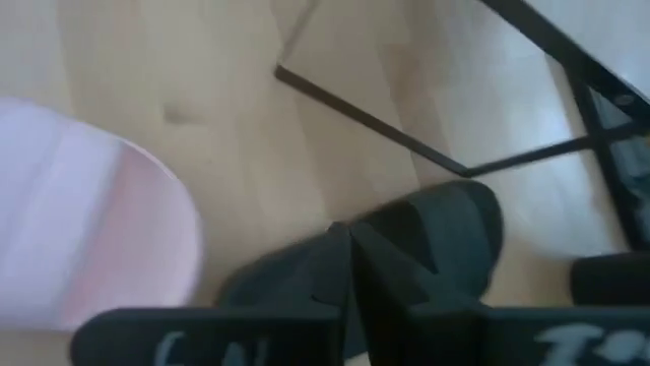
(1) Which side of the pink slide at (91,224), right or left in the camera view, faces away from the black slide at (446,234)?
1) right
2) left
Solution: 2
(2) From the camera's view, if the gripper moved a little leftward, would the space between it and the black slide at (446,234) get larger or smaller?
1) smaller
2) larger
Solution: 2
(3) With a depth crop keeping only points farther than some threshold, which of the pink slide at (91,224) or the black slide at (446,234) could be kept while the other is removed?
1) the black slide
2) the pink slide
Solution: 1
